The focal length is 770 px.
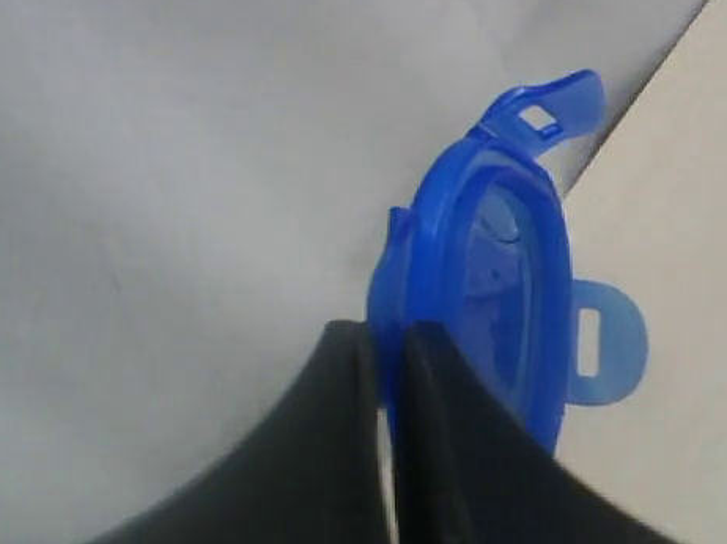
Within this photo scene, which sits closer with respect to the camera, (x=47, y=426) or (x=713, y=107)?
(x=47, y=426)

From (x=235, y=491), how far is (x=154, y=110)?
35.9cm

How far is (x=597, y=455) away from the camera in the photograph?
47.2cm

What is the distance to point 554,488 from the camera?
7.3 cm

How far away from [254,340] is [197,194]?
9.9 cm

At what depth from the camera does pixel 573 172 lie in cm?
58.6

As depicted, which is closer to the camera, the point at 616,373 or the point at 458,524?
the point at 458,524

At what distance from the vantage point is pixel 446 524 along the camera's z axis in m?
0.066

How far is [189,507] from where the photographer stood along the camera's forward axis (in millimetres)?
69

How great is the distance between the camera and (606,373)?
19.32 inches

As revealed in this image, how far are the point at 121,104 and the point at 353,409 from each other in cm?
34.1

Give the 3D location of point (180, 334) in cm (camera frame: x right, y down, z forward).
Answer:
(-10.2, 3.4, 44.5)

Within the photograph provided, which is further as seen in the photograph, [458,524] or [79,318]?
[79,318]

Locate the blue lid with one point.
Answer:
(498, 288)

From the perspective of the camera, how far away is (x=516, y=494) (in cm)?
7.1

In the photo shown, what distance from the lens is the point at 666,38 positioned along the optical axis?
1.944 feet

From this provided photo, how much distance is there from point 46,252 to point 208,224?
83 mm

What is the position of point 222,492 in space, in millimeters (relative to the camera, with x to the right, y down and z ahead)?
(-12, 19, 71)
